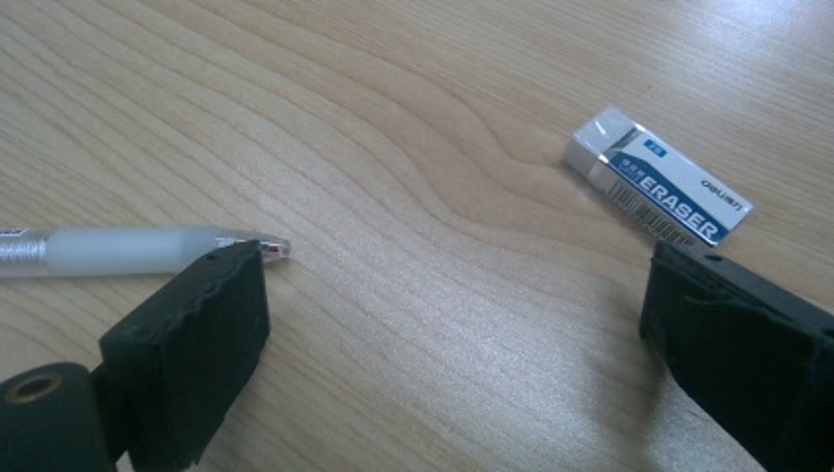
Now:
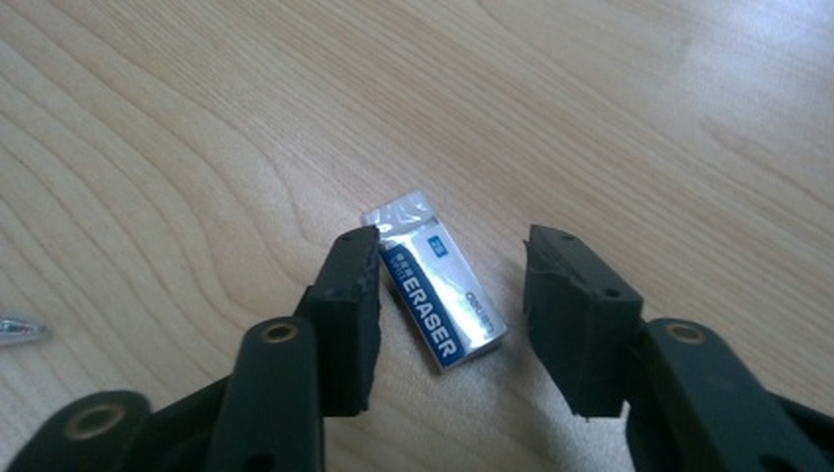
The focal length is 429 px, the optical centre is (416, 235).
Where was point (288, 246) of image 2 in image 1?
[498, 166]
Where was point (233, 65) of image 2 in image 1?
[390, 20]
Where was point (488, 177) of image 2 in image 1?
[664, 98]
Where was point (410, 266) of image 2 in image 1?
[640, 168]
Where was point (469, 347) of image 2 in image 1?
[729, 226]
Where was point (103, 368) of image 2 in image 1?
[349, 285]
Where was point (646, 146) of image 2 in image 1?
[799, 63]
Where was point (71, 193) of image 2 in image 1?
[267, 135]
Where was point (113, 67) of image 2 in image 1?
[273, 27]
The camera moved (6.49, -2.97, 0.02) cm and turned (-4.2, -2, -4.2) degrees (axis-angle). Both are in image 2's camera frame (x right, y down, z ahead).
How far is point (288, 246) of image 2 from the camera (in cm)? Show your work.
Match in image 1: (498, 166)
Lens distortion: small
Corrected for the turn = (498, 166) rotated by (4.2, 2, 4.2) degrees = (521, 140)
Parallax in x = 521 - 288 = 233 px
Pixels from centre = 521 - 416 = 105 px
Depth = (focal length * move right - pixels from centre * move ahead) / parallax = (429 * 6.49 - 105 * 0.02) / 233 = (2784.21 - 2.1) / 233 = 2782.11 / 233 = 11.9 cm
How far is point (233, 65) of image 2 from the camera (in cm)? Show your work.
Match in image 1: (390, 20)
Lens distortion: small
Corrected for the turn = (390, 20) rotated by (4.2, 2, 4.2) degrees = (422, -22)
Parallax in x = 422 - 233 = 189 px
Pixels from centre = 422 - 416 = 6 px
Depth = (focal length * move right - pixels from centre * move ahead) / parallax = (429 * 6.49 - 6 * 0.02) / 189 = (2784.21 - 0.12) / 189 = 2784.09 / 189 = 14.7 cm
